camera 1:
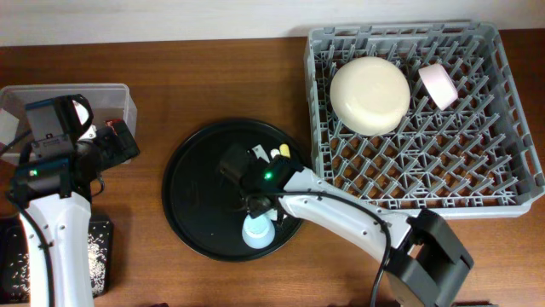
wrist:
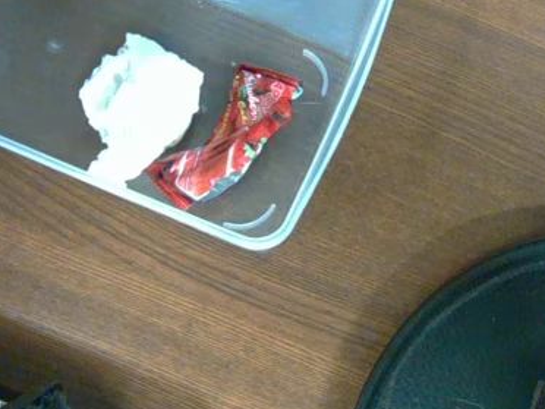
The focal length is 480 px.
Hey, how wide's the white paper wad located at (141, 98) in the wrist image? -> ~9.7 centimetres
